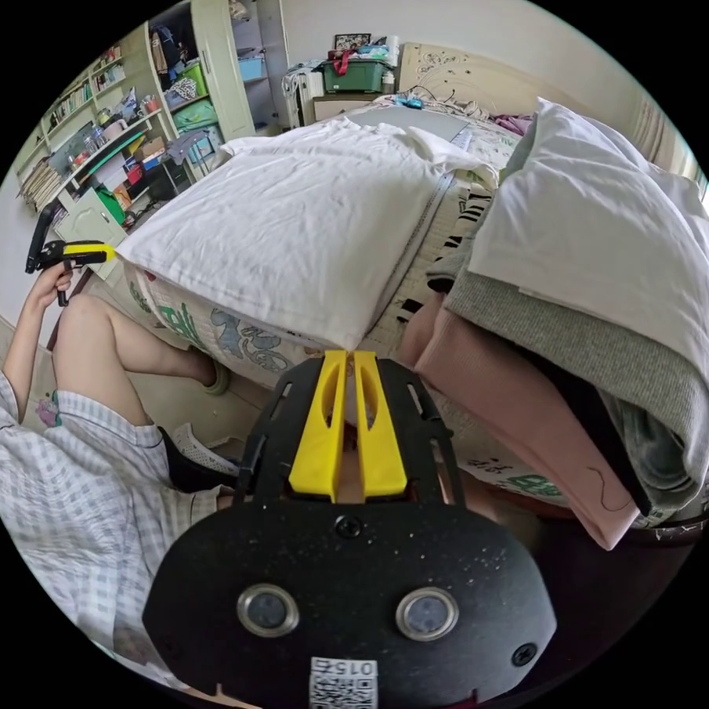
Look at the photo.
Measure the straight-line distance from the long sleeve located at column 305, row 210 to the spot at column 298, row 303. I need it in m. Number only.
0.213

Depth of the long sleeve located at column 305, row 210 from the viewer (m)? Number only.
0.374

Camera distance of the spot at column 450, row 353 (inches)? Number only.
8.8

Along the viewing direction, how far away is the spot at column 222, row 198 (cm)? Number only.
41.3

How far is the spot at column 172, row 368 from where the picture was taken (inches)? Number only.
29.4

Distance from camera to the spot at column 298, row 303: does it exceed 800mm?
no

